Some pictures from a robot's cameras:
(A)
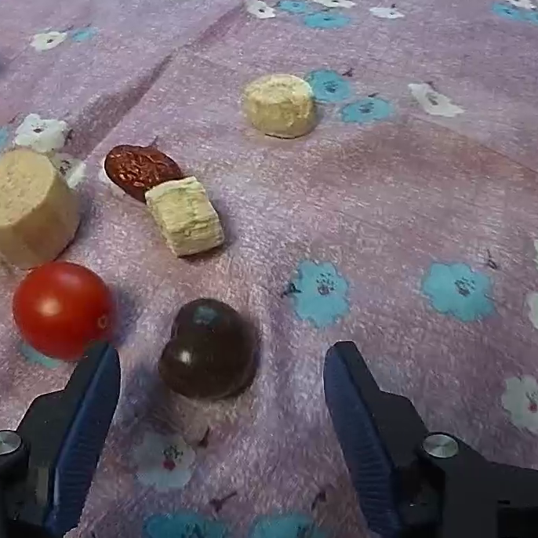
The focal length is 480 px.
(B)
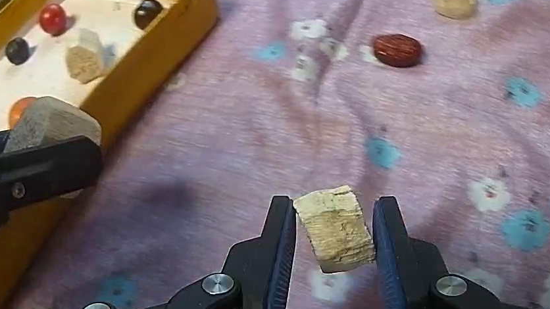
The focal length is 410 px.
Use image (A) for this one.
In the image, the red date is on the left.
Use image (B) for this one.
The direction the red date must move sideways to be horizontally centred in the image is left.
